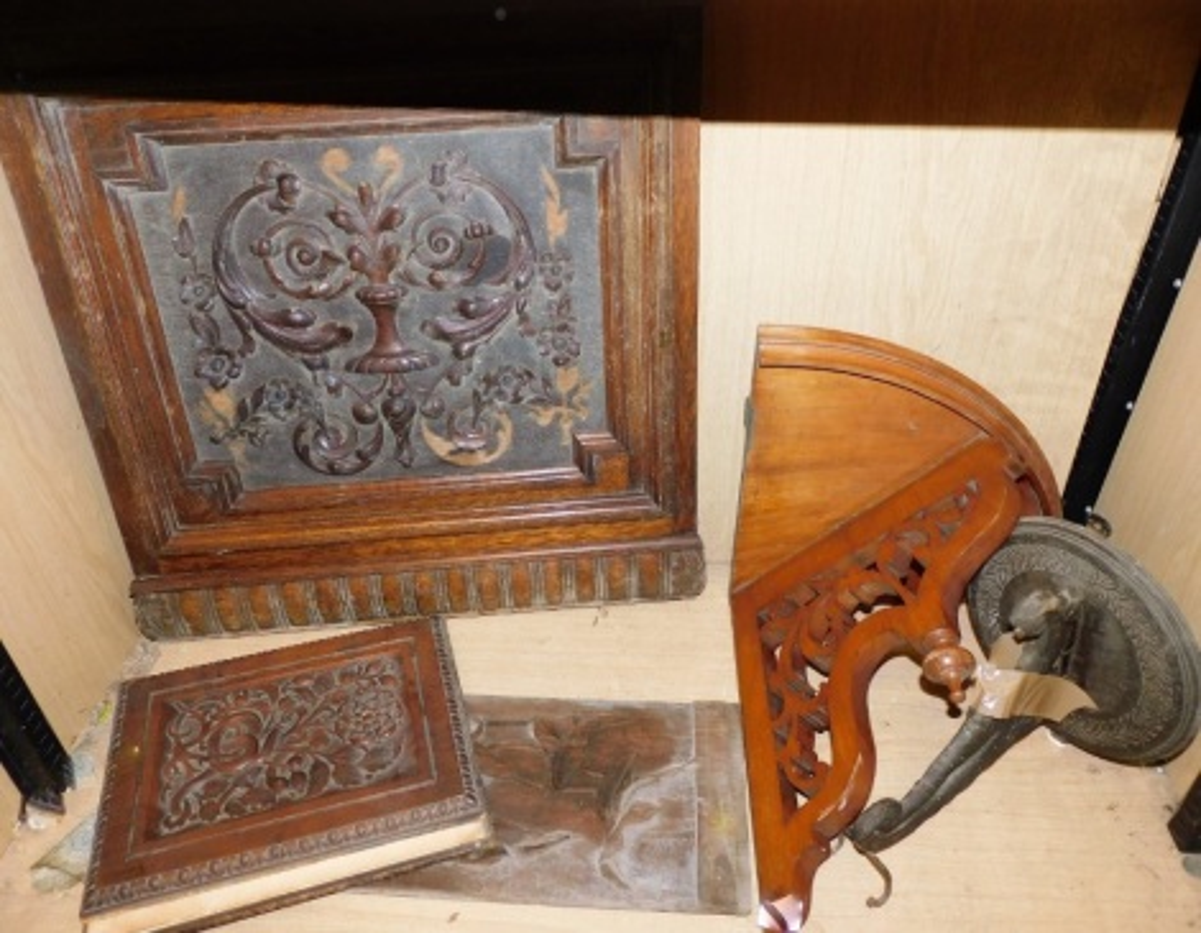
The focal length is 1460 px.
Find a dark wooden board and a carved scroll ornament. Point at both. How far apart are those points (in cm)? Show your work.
Dark wooden board: at (604, 809), depth ≈ 83.8 cm
Carved scroll ornament: at (379, 313), depth ≈ 87.8 cm
Difference in the image plane ≈ 31.8 cm
Depth difference = 87.8 - 83.8 = 4.0 cm
Total distance = sqrt(difference in the image plane^2 + depth difference^2) = sqrt(31.8^2 + 4.0^2) = 32.1 cm
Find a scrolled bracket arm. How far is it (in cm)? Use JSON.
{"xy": [854, 650], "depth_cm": 82.3}
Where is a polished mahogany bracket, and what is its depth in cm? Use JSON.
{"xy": [854, 568], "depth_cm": 87.5}
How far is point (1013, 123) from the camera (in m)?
0.847
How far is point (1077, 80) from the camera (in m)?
0.832
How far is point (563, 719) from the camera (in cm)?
89.2
